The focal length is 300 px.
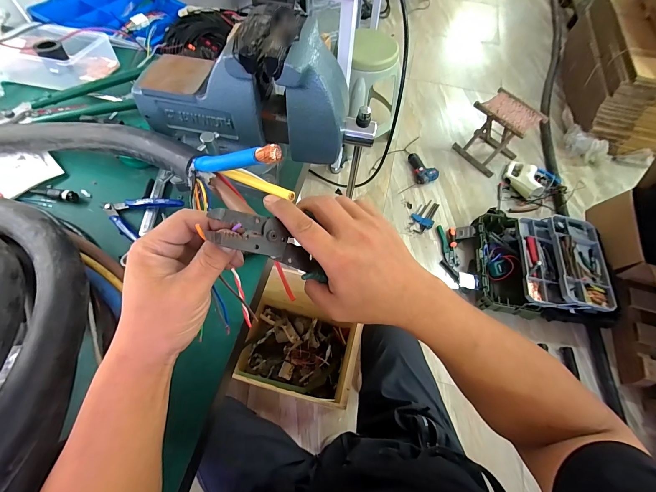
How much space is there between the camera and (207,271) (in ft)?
0.71

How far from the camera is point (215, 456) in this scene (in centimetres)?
55.9

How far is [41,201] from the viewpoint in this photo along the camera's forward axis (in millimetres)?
449

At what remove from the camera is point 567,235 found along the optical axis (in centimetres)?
124.8

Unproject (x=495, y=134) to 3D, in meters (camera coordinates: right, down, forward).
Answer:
(1.004, -0.668, 1.796)

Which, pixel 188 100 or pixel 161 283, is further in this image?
pixel 188 100

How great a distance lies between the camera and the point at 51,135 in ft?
1.43

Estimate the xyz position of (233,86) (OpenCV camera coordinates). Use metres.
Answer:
(-0.111, -0.188, 0.353)

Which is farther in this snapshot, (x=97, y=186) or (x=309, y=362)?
(x=309, y=362)

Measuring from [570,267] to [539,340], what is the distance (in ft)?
1.08

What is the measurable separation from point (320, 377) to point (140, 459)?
2.863 ft

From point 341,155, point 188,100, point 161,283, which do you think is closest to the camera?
point 161,283

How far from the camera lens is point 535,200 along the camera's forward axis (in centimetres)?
156.7

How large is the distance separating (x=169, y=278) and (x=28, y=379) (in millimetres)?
150

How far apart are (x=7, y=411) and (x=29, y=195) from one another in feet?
1.19

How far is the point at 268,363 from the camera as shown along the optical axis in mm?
1089

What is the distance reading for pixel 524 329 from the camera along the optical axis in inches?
50.10

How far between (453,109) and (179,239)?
7.336 feet

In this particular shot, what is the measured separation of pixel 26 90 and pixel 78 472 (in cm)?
72.7

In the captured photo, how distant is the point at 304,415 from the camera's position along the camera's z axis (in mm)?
1064

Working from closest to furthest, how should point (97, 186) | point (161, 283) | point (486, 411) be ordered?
point (161, 283) → point (486, 411) → point (97, 186)

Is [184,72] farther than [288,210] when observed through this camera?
Yes

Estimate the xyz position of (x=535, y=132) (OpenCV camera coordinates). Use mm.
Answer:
(1287, -705, 1853)
